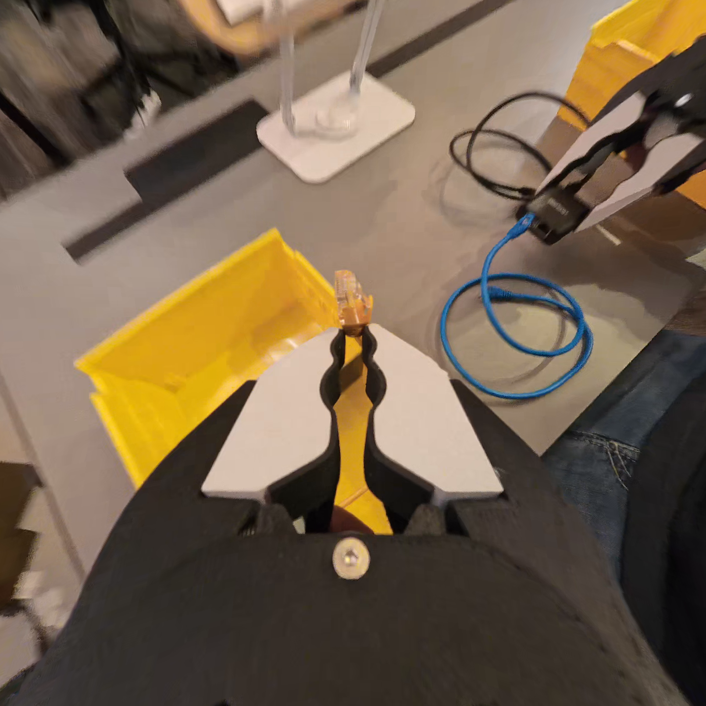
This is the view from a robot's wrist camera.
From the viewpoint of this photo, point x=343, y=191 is 43.9 centimeters away.
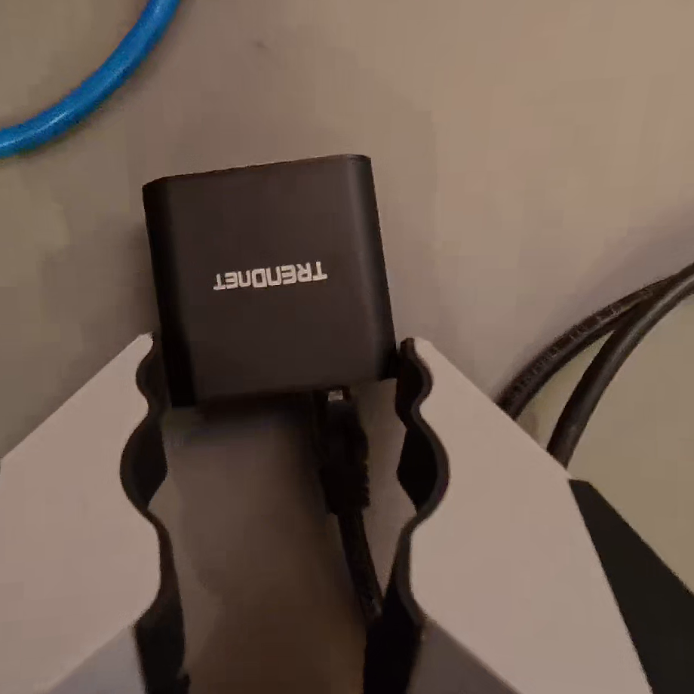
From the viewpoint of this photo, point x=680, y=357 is 16.8 centimeters away.
